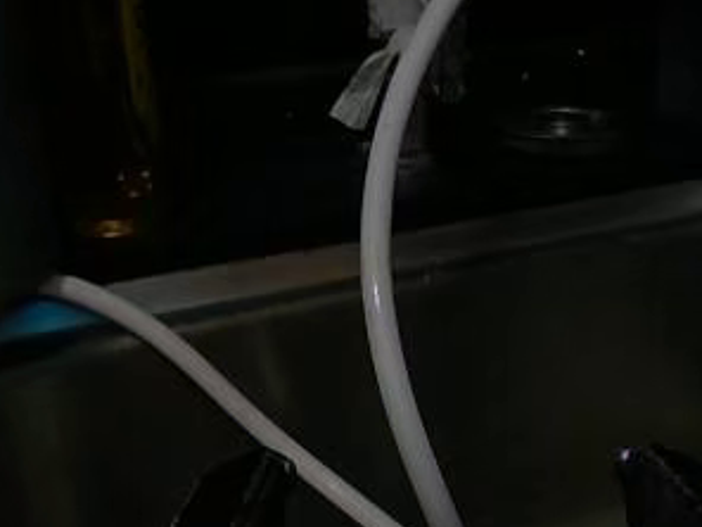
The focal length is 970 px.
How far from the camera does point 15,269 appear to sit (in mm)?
385

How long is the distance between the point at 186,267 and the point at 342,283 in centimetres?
7.1

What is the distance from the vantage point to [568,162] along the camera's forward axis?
52.9 cm

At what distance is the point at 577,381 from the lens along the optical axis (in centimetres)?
50.8

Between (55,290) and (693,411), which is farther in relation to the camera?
(693,411)

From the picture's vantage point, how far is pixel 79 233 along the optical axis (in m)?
0.442

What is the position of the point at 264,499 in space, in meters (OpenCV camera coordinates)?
(-0.008, 0.023, 0.092)

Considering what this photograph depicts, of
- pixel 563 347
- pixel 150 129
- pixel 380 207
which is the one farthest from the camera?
pixel 563 347

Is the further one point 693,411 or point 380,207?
point 693,411

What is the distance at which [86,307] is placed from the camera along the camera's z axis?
41.4cm

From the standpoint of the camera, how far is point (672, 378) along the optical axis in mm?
531

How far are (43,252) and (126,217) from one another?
0.054m

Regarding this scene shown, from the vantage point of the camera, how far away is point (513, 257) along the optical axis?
1.564ft

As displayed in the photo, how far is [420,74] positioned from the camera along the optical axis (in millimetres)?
362

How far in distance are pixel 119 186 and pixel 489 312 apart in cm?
18.3

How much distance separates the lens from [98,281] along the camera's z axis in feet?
1.389

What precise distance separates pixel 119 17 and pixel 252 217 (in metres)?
0.106

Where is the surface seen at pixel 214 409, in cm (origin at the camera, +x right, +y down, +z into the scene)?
(-6.1, 6.5, 43.3)

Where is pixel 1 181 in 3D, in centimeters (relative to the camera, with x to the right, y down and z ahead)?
(-13.0, -3.0, 37.2)

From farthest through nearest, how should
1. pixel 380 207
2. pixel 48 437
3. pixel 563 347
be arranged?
pixel 563 347 → pixel 48 437 → pixel 380 207

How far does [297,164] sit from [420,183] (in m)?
0.071

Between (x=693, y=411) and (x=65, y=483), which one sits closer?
(x=65, y=483)

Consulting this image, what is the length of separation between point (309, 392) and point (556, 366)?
0.135 metres
